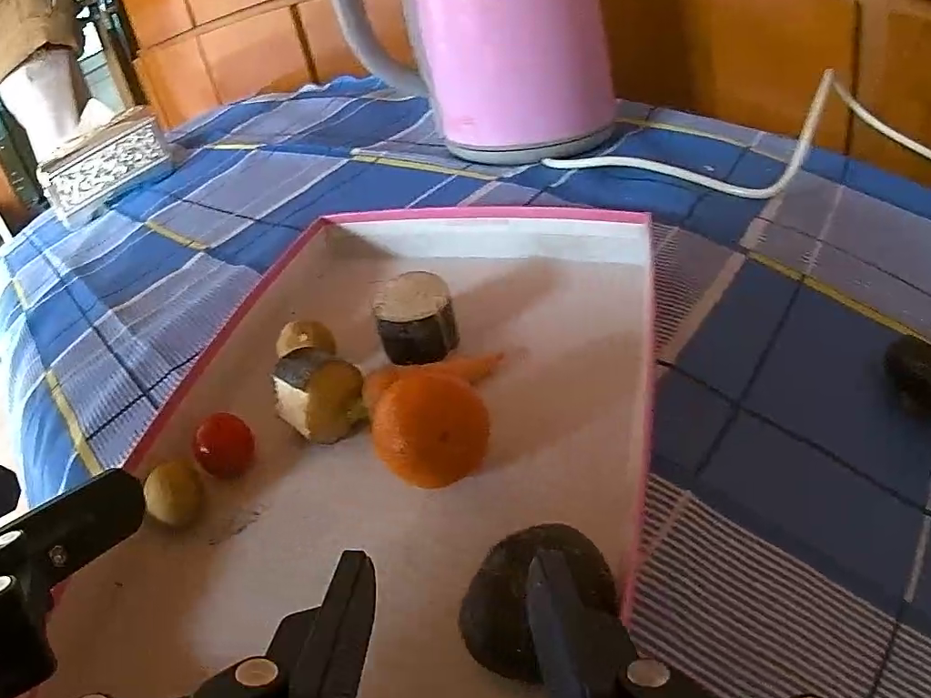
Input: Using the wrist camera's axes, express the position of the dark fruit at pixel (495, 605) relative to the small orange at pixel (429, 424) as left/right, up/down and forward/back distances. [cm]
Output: right by 1.9, down by 4.8 and back by 3.3
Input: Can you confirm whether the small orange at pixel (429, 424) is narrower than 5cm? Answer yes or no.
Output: yes
